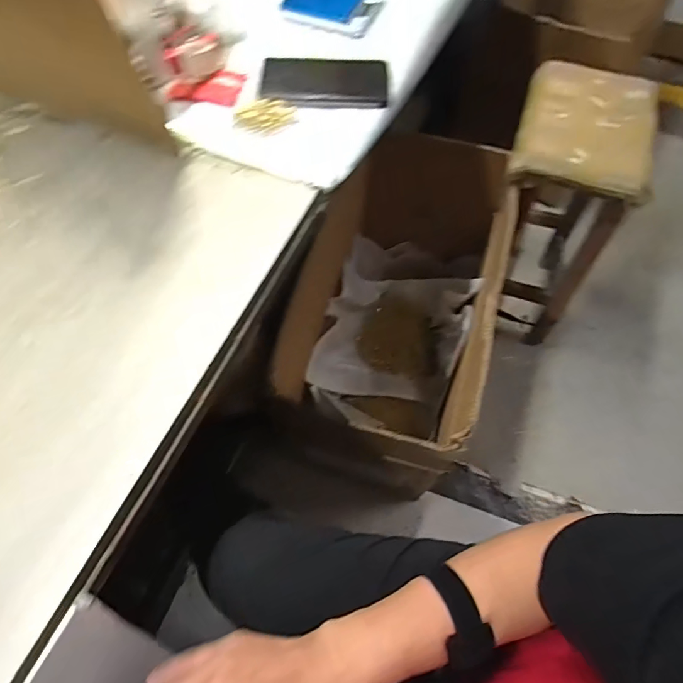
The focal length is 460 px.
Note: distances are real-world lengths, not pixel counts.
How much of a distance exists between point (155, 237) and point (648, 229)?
1443mm

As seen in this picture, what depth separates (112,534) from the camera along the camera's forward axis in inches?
14.08

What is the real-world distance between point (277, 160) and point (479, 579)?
1.524 feet

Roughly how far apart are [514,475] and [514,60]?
1085mm

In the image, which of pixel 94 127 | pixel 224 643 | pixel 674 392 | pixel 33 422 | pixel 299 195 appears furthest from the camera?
pixel 674 392

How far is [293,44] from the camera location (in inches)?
25.10

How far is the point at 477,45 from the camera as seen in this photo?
131.9 centimetres

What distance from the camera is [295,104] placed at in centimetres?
57.3

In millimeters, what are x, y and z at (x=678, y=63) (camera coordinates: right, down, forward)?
(1448, -1186, 2060)

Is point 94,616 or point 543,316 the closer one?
point 94,616

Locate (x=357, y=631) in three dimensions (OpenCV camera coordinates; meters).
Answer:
(0.011, 0.203, 0.309)

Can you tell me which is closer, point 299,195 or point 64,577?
point 64,577

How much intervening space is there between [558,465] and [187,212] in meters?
1.09

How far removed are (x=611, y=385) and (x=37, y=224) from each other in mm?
1304

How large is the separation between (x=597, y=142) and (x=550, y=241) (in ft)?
1.61

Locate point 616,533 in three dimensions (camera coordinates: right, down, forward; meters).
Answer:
(0.187, 0.132, 0.307)

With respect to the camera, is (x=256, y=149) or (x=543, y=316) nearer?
(x=256, y=149)

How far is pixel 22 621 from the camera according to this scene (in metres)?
0.33

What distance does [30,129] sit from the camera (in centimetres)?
56.3

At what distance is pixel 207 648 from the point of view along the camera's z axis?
11.99 inches

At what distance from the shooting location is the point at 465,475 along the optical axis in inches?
43.97

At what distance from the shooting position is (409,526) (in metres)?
1.07

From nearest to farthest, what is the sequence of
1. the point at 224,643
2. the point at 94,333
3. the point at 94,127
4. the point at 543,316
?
the point at 224,643 < the point at 94,333 < the point at 94,127 < the point at 543,316
